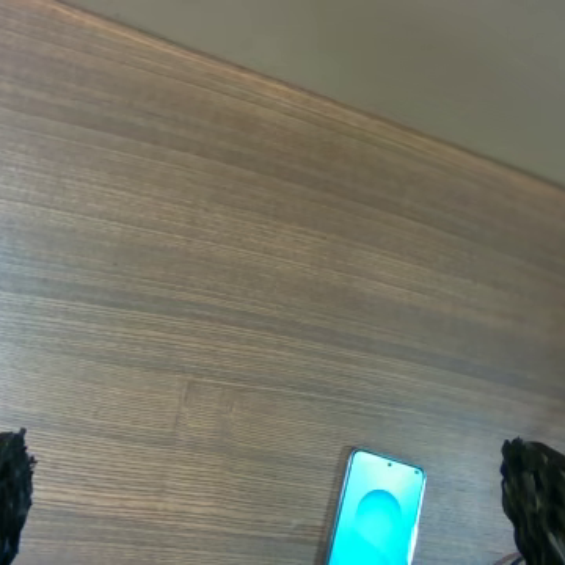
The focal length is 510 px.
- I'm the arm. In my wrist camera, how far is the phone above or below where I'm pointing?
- 27.9 centimetres down.
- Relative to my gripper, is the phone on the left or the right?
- Right.
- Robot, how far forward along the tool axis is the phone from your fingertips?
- 20.6 centimetres.
